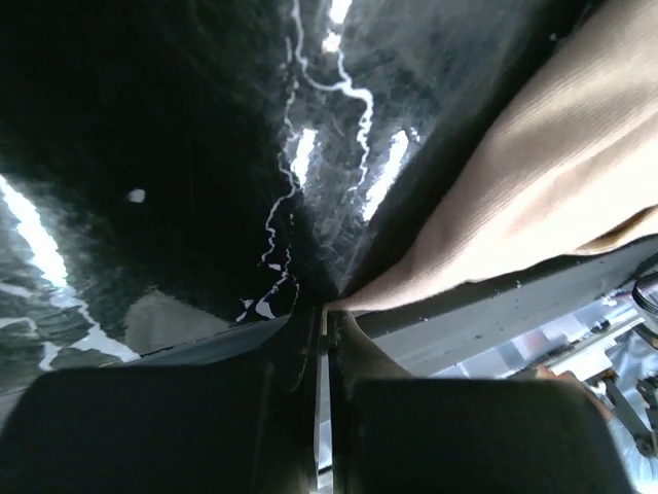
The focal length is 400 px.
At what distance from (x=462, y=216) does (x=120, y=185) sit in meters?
0.073

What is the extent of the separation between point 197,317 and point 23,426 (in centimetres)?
5.9

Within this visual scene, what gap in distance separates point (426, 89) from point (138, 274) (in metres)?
0.057

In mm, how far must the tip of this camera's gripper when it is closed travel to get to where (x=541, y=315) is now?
216

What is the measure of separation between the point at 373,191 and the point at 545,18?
41 mm

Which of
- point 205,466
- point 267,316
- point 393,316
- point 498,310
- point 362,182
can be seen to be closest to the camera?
point 205,466

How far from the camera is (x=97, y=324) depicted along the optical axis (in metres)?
0.075

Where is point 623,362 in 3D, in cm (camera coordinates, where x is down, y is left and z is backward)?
(33.5, -87.7, -118.6)

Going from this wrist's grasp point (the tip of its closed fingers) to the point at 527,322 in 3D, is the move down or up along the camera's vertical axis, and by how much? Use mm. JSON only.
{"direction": "down", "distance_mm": 33}

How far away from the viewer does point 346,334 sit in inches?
3.93

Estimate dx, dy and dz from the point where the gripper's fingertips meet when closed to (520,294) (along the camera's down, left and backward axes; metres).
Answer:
(0.005, -0.106, -0.069)

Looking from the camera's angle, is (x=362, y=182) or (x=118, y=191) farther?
(x=362, y=182)

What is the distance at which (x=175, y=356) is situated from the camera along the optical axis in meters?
0.098

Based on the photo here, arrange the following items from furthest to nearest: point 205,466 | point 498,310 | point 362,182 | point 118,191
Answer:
point 498,310 → point 362,182 → point 118,191 → point 205,466

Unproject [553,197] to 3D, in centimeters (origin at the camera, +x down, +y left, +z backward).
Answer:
(-1.5, -6.2, -11.1)

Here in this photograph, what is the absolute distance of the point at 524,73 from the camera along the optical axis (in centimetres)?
7.5

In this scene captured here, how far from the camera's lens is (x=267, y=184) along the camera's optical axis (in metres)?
0.065

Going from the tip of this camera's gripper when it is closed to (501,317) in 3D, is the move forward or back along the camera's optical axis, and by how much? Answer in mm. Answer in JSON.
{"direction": "forward", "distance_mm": 89}

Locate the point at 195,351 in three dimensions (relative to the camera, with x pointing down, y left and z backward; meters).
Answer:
(0.026, 0.034, -0.101)

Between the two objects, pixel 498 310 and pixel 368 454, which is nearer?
pixel 368 454

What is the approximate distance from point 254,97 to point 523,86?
5.5cm

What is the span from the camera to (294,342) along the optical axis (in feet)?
0.311

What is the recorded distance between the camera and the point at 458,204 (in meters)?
0.096

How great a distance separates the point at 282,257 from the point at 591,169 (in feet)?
0.284

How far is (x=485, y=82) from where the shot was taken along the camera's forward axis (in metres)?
0.071

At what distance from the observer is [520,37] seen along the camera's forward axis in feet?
0.216

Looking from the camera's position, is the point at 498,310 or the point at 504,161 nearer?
the point at 504,161
